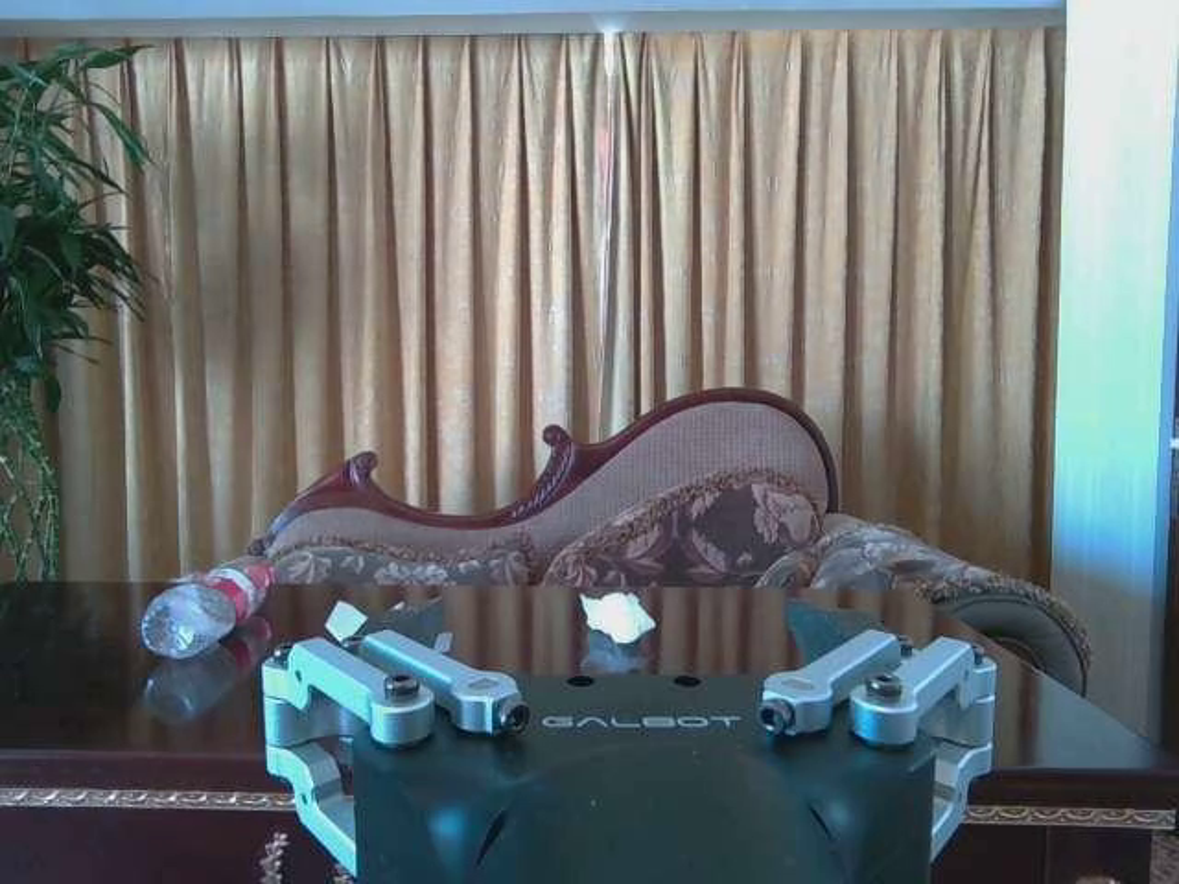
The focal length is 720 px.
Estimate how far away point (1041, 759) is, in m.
0.490
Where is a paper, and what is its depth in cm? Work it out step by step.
Position in the image: (616, 616)
Edge pixels: (586, 618), (653, 618)
Size in pixels = 653 - 586 = 67 px
Actual size: about 6.9 cm
Depth = focal length * actual size / size in pixels = 720 * 6.9 / 67 = 74.1 cm
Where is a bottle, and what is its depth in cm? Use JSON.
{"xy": [198, 608], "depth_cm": 67.1}
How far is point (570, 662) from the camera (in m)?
0.656
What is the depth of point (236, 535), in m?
2.717
